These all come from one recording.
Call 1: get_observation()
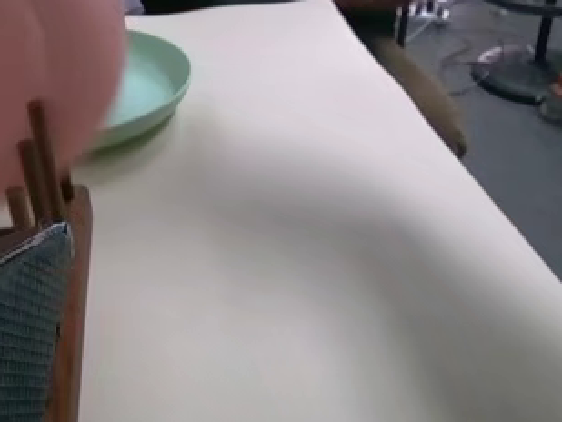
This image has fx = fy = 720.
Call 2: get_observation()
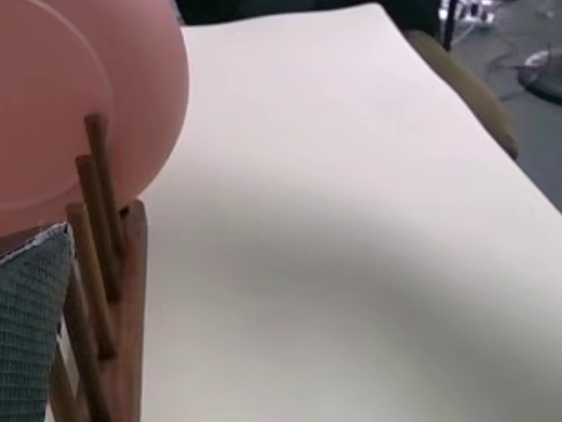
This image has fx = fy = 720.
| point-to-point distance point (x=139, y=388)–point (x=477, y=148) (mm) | 298 |
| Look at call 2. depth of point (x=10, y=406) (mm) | 79 |
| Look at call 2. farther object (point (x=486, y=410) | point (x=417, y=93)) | point (x=417, y=93) |
